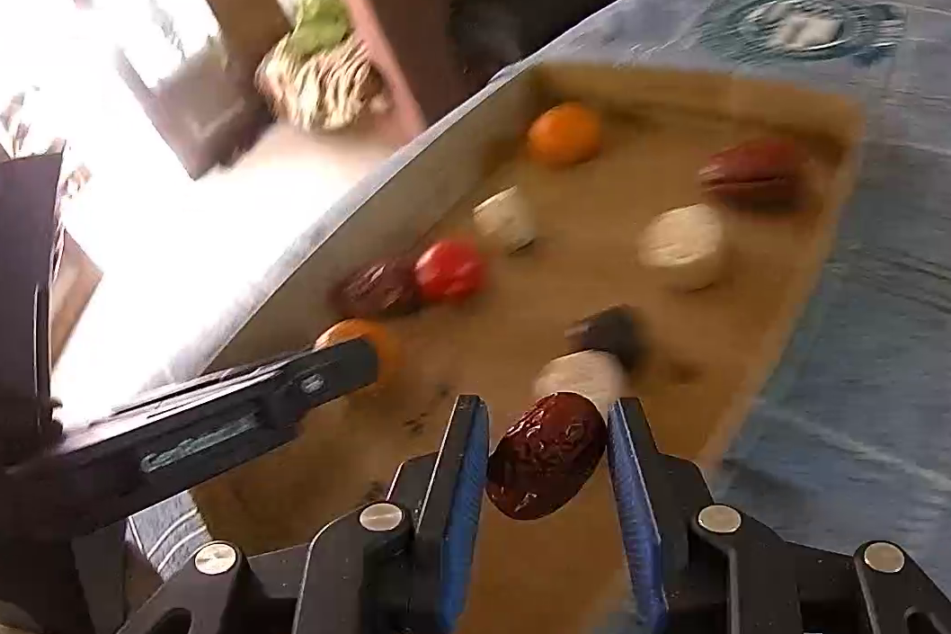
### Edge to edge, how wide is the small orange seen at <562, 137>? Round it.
roughly 4 cm

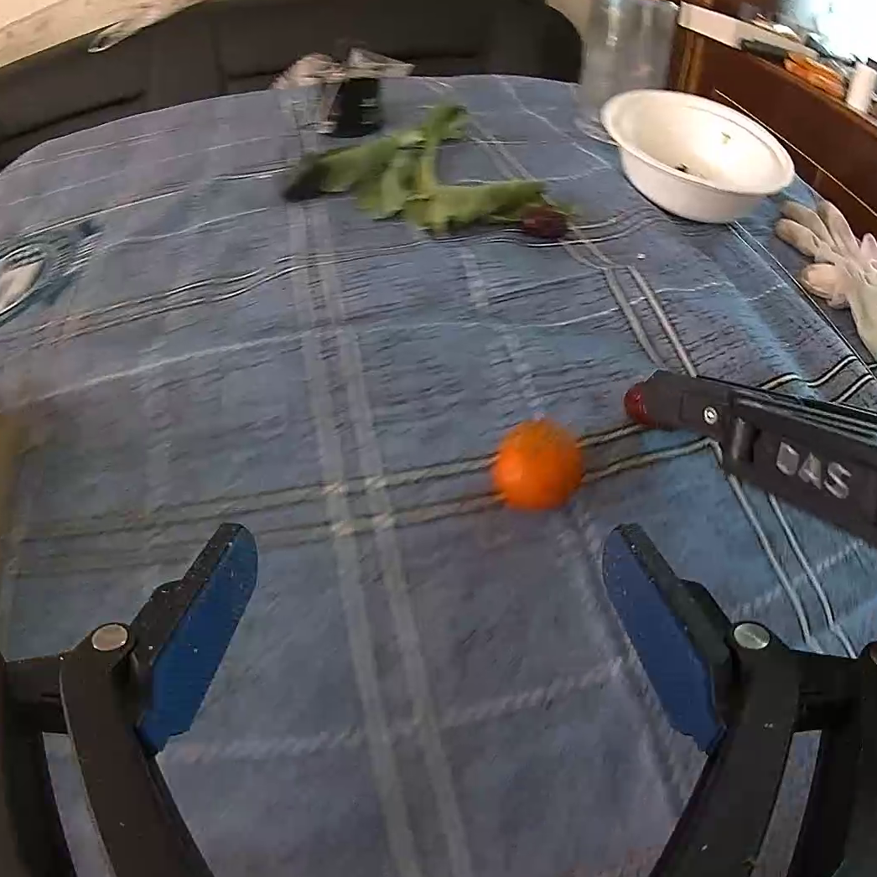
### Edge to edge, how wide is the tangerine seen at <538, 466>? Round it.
roughly 3 cm

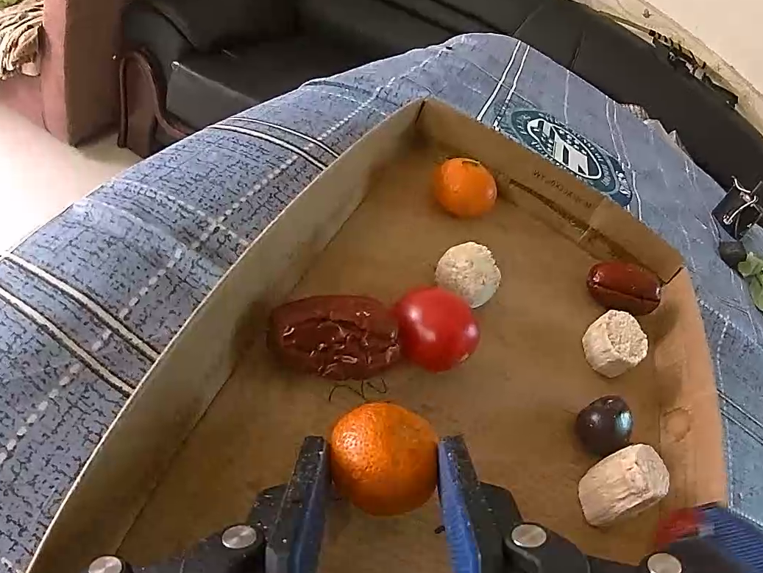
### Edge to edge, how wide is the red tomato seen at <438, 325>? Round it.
roughly 3 cm

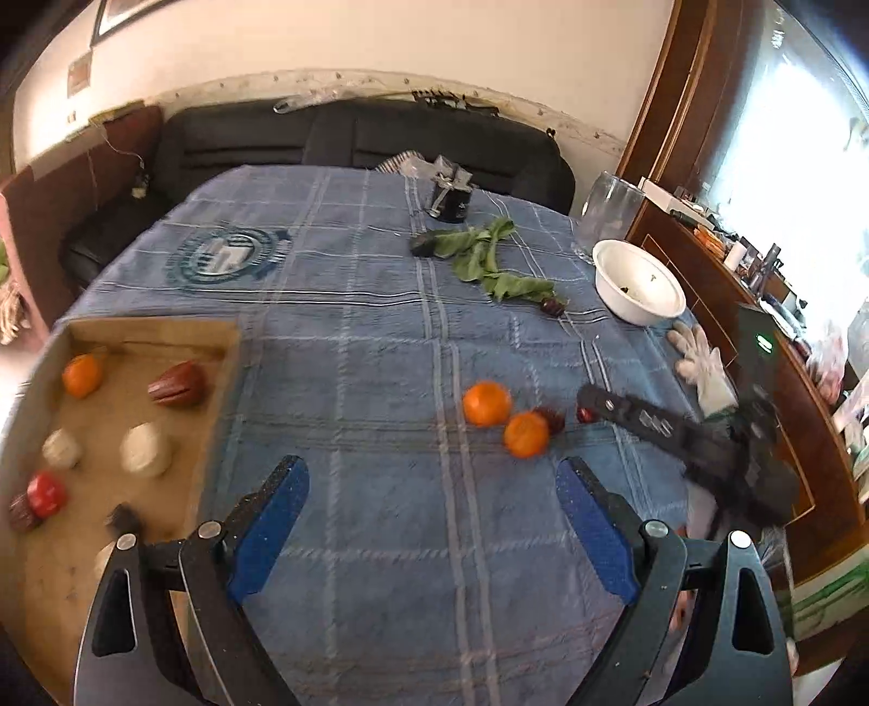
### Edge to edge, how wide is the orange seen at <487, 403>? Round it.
roughly 3 cm

